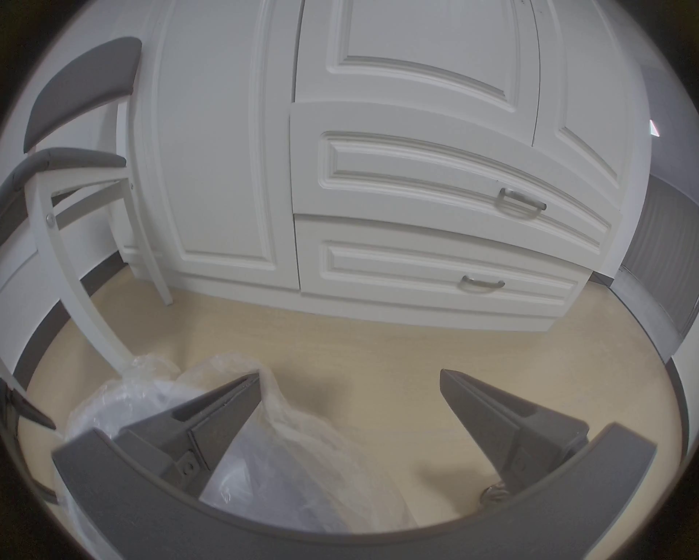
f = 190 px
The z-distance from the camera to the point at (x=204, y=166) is 0.275 metres.
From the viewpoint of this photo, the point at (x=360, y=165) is 0.259 metres away.
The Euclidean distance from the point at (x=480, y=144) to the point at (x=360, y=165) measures 0.190 metres.
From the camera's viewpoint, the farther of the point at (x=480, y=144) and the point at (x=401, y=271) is the point at (x=401, y=271).
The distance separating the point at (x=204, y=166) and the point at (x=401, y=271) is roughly 0.447 metres.
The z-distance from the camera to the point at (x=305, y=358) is 0.381 metres.
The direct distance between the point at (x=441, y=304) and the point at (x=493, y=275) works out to 0.135 metres.
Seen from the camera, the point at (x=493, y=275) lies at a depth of 0.346 metres.
